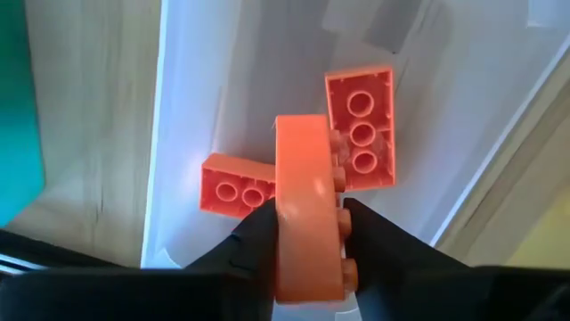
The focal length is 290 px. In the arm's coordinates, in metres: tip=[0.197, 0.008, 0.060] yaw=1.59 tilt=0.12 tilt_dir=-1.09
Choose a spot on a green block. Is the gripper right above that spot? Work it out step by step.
Green block: pixel (20, 151)
Spot straight below the gripper: (313, 213)
Offset right in the picture ~ -0.193 m
Offset up in the picture ~ -0.005 m (measured in the arm's xy plane; from this camera angle, the point appears above the landing spot)
Picture right, in the arm's axes = (cos(yaw), sin(yaw)) = (cos(1.59), sin(1.59)) = (-0.019, 1.000)
Picture up, in the arm's axes = (-sin(yaw), cos(yaw)) = (-1.000, -0.019)
Move = offset right * picture right + offset up * picture up = -0.193 * (-0.019, 1.000) + (-0.005) * (-1.000, -0.019) = (0.009, -0.193) m
Target = tip + move = (0.197, 0.008) + (0.009, -0.193) = (0.206, -0.185) m
Distance to move = sqrt(0.009**2 + (-0.193)**2) = 0.193 m
Lined up (within 0.02 m)? 0.193 >= 0.02, so no
